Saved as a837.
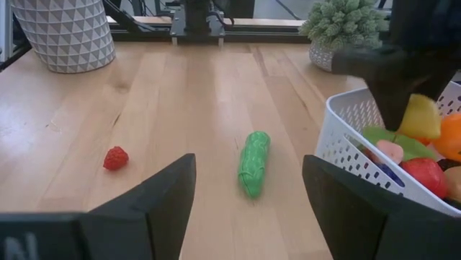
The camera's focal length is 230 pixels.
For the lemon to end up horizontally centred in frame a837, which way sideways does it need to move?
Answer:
left
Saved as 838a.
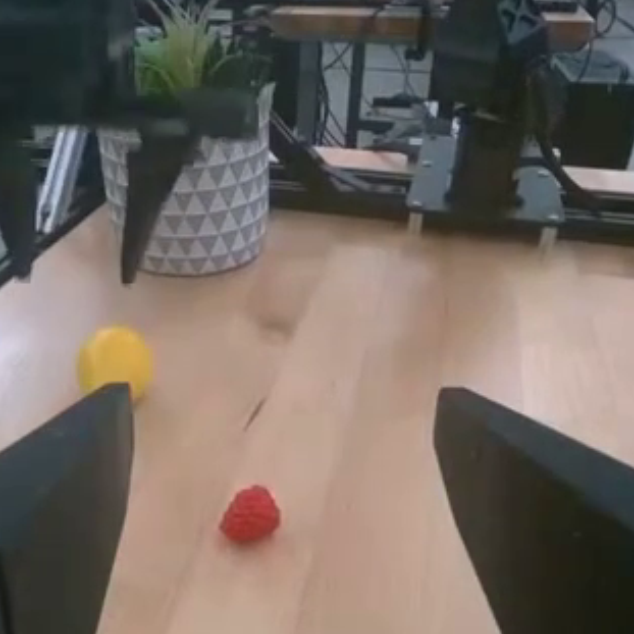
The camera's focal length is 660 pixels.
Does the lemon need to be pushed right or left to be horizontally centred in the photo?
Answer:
right
